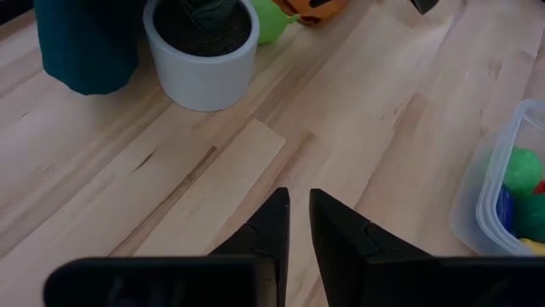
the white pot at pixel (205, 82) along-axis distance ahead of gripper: 14.4 cm
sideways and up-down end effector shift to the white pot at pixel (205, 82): left by 6.9 cm, then up by 3.5 cm
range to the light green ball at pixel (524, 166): 26.9 cm
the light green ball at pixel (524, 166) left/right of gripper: right
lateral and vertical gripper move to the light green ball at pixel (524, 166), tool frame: right by 23.7 cm, then down by 4.6 cm
